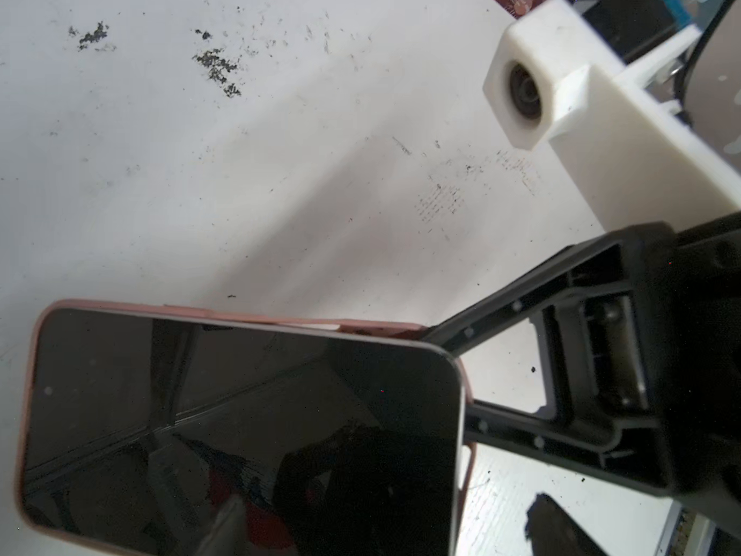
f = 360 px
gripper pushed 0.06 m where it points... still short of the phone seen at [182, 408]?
no
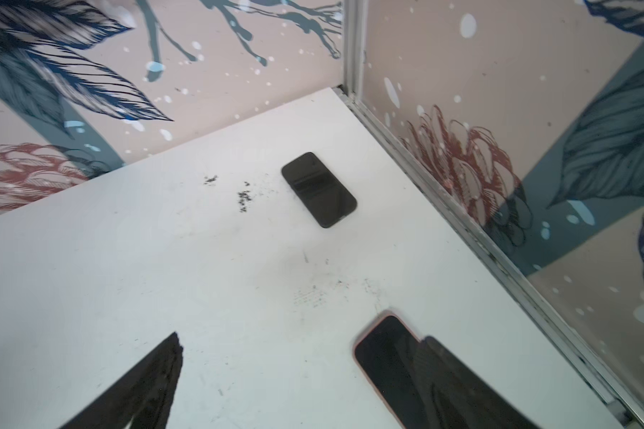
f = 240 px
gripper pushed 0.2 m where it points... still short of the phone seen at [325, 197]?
yes
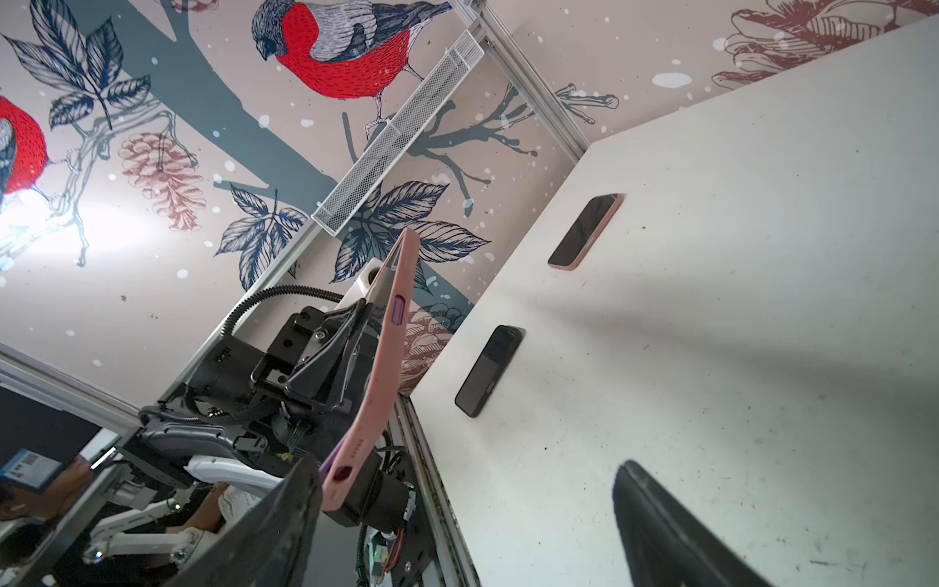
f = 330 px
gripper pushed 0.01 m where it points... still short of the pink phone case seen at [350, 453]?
yes
